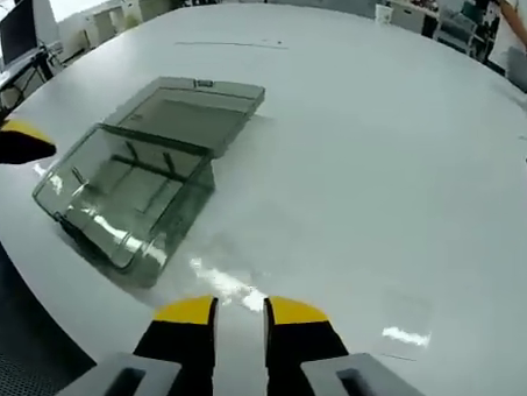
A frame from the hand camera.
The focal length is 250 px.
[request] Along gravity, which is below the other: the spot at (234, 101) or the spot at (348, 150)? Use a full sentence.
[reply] Of the spot at (234, 101) and the spot at (348, 150), the spot at (348, 150) is lower.
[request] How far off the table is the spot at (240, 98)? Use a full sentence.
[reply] The spot at (240, 98) is 2.7 centimetres above the table.
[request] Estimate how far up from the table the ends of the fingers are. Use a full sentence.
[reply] To bring its tips level with the table, the hand must descend 4.3 centimetres.
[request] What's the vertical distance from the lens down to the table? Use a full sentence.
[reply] The camera is 17.8 centimetres above the table.
